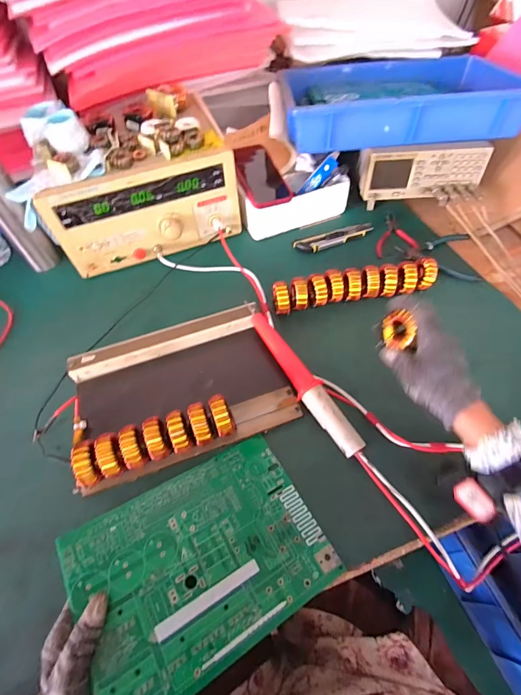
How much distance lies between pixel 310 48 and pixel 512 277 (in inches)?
24.07

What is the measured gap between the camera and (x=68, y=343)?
57.4 centimetres

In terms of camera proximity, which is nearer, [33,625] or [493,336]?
[33,625]

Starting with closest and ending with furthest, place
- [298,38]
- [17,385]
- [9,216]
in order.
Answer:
[17,385], [9,216], [298,38]

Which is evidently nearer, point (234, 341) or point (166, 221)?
point (234, 341)

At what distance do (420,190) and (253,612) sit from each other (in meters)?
0.712

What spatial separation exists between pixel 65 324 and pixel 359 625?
24.80 inches

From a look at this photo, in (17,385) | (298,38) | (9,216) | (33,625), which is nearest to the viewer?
(33,625)

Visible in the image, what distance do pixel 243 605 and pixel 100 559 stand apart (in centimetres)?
15.3

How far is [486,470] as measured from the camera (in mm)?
333

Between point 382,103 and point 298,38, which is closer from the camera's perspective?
point 382,103

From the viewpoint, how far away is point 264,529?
1.294ft

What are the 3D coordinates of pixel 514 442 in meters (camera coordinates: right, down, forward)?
(0.239, 0.090, 0.326)

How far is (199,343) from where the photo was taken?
54.2cm

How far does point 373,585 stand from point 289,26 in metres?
1.006

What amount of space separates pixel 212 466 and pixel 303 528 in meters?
0.130

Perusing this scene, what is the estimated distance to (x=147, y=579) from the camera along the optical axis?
0.349 m

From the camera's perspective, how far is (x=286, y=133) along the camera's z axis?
63.2cm

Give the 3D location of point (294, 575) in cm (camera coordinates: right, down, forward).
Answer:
(3.6, 24.4, 36.9)

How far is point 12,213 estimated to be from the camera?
57.6cm

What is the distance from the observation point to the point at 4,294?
0.644m

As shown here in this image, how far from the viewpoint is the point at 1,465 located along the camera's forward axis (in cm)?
45.0

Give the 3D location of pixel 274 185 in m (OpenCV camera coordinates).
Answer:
(0.030, -0.345, 0.733)
